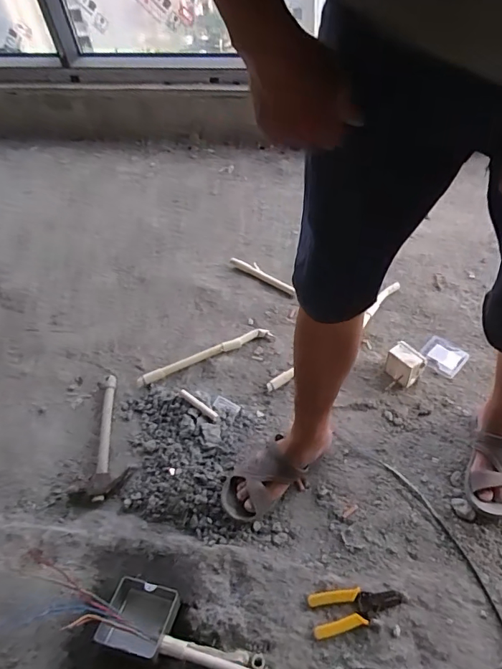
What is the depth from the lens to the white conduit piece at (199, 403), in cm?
102.0
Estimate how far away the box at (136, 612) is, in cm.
74.4
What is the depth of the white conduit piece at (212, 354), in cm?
113.7
